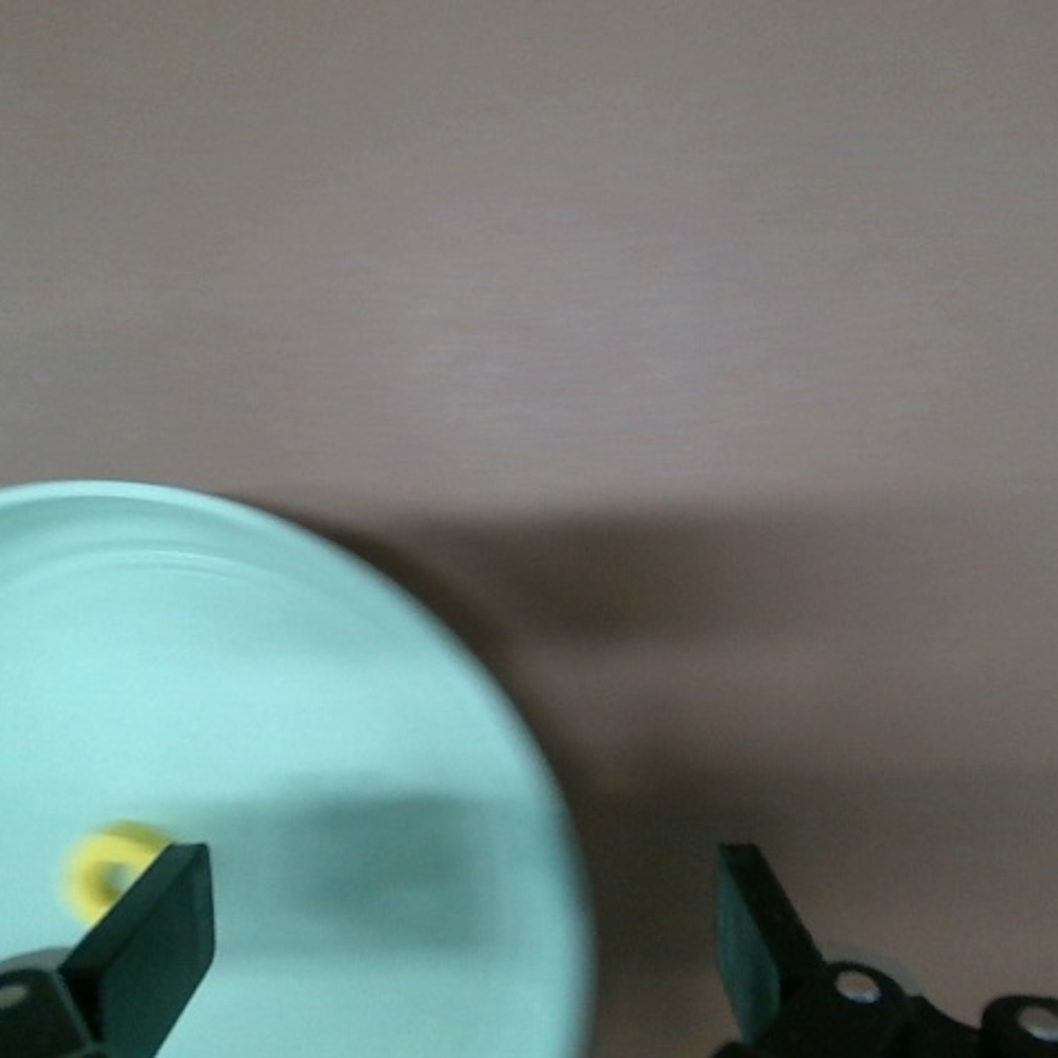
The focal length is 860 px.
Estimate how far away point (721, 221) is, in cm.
18.3
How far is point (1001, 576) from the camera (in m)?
0.185
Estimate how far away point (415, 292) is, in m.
0.190
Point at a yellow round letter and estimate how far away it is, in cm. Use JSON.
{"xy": [113, 858], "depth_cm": 19.9}
